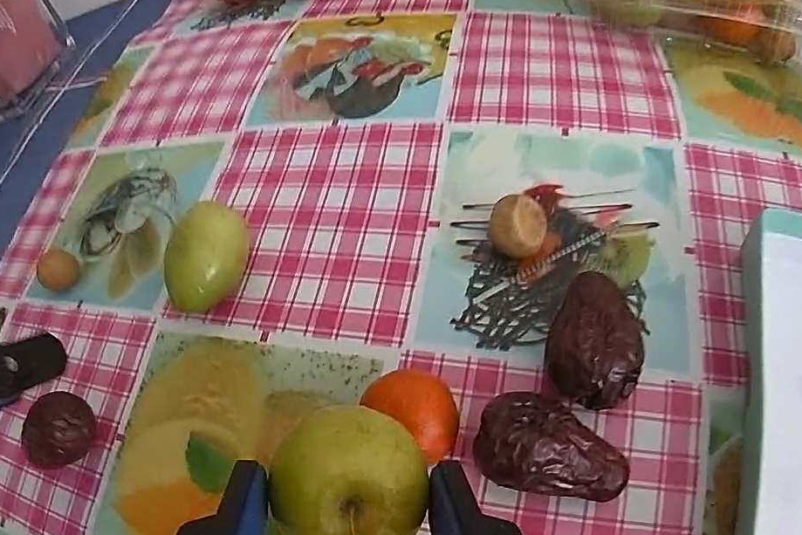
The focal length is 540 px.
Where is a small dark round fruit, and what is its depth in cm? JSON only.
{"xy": [59, 430], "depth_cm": 21.0}
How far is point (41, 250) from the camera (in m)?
0.312
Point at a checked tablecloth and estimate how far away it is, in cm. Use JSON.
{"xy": [572, 106], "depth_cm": 23.9}
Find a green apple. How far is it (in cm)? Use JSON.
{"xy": [350, 496], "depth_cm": 11.0}
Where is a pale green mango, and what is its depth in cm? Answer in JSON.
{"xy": [206, 256], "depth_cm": 22.4}
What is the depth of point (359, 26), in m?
0.318
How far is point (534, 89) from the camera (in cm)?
25.0
